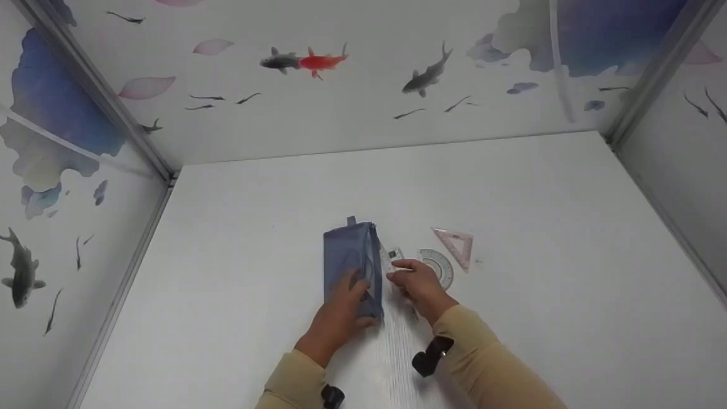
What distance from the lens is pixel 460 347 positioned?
462 mm

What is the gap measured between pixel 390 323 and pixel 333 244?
202 mm

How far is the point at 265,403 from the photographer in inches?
17.15

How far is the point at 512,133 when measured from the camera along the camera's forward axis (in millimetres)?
853

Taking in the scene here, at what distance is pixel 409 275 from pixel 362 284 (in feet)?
0.268

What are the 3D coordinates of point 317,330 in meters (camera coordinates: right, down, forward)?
(-0.072, 0.193, 0.515)

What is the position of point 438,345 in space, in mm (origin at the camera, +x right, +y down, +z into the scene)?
(104, 198, 484)

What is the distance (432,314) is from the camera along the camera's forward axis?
514 millimetres

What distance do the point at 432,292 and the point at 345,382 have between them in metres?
0.216

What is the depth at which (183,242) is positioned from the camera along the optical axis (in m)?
0.862

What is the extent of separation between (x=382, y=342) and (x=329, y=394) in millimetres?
150

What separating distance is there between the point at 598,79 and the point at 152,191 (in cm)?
114.7

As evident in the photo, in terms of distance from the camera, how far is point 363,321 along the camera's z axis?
0.559 metres

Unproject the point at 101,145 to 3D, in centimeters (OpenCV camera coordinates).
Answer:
(-59.5, -13.3, 71.8)

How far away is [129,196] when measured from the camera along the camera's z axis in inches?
31.64

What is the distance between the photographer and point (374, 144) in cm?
85.2

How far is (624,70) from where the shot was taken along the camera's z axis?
2.486ft

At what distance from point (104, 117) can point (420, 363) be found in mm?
837
